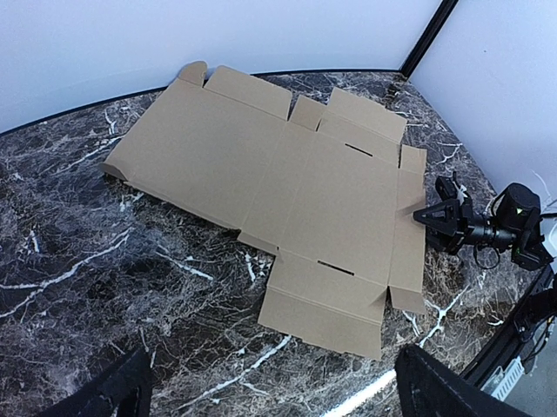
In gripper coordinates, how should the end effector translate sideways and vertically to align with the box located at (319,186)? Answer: 77 mm to the right and 77 mm down
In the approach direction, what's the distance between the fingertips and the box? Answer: about 405 mm
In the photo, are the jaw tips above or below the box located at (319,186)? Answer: below
